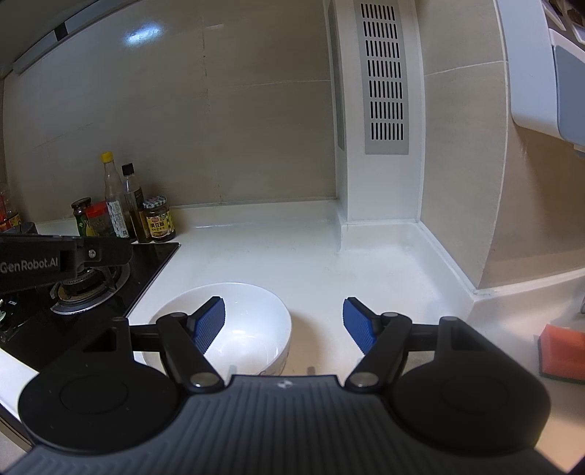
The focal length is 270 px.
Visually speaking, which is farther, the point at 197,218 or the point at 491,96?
the point at 197,218

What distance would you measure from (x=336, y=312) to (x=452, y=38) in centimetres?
41.9

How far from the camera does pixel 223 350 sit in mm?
288

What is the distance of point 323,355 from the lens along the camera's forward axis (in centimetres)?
29.5

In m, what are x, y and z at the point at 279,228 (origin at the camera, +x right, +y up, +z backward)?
(-0.010, 0.017, -0.610)

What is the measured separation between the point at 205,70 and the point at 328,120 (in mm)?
298

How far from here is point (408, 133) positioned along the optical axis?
406 mm

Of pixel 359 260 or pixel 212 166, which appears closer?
pixel 359 260

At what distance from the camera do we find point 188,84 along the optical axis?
512mm

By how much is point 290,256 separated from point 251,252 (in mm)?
80

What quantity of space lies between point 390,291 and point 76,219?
788 mm

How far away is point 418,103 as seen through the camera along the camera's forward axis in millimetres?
380

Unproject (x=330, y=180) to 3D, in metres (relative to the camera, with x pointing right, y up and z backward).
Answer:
(0.105, 0.125, -0.596)

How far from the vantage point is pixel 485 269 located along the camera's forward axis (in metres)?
0.256

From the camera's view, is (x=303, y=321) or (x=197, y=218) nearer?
(x=303, y=321)

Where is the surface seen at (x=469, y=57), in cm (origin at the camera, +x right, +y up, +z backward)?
(22.4, 21.6, -21.3)

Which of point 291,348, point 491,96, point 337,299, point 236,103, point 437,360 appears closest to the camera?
point 437,360

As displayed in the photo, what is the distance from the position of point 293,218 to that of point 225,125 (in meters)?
0.266

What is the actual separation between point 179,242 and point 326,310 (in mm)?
387

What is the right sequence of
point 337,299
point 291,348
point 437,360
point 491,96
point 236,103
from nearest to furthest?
point 437,360
point 491,96
point 291,348
point 337,299
point 236,103

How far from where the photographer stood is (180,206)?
64.4cm

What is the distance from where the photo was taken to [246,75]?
50.2 cm

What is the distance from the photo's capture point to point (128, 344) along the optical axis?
0.065 meters
